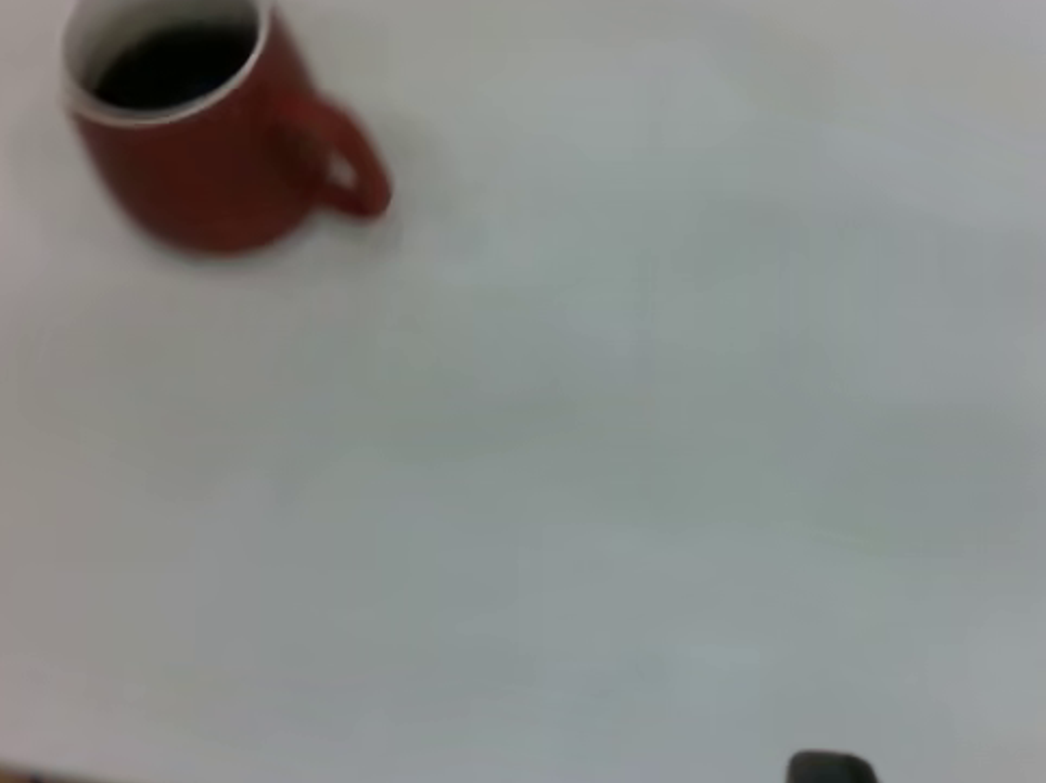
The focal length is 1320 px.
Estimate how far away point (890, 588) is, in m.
0.499
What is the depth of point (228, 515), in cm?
51.4
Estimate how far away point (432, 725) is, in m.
0.482
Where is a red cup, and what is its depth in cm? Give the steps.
Position in the image: (218, 172)
Edge pixels: (113, 191), (299, 56)
Size in the image = √((299 − 113)² + (191 − 56)²) = 230 px
Actual size ≈ 9.0 cm
Distance = focal length × actual size ÷ size in the image = 1320 × 9.0 ÷ 230 = 51.7 cm
